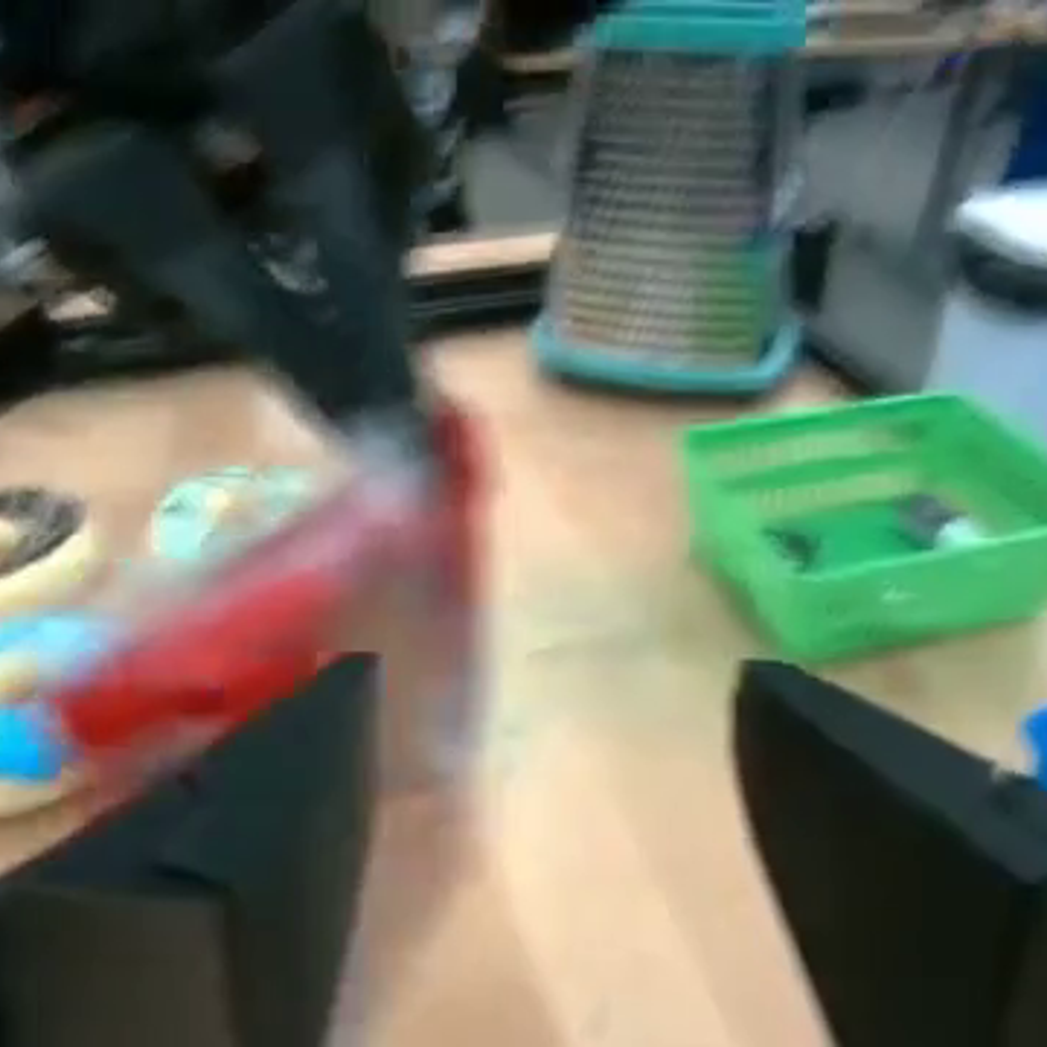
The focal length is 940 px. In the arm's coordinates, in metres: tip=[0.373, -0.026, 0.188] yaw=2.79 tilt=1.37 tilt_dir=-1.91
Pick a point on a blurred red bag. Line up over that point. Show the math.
Blurred red bag: at (254, 629)
Going straight down, the gripper lands: below the image
Gap right in the image ≈ -0.041 m
Gap up in the image ≈ 0.021 m
Image right, in the arm's axes = (cos(yaw), sin(yaw)) = (cos(2.79), sin(2.79)) = (-0.939, 0.344)
Image up, in the arm's axes = (-sin(yaw), cos(yaw)) = (-0.344, -0.939)
Move = gap right · image right + gap up · image up = -0.041 · (-0.939, 0.344) + 0.021 · (-0.344, -0.939) = (0.031, -0.034) m
Goal = tip + move = (0.373, -0.026) + (0.031, -0.034) = (0.404, -0.060) m
Distance to move = √(0.031² + (-0.034)²) = 0.046 m
Lined up before moving (within 0.02 m)? 0.046 ≥ 0.02, so no
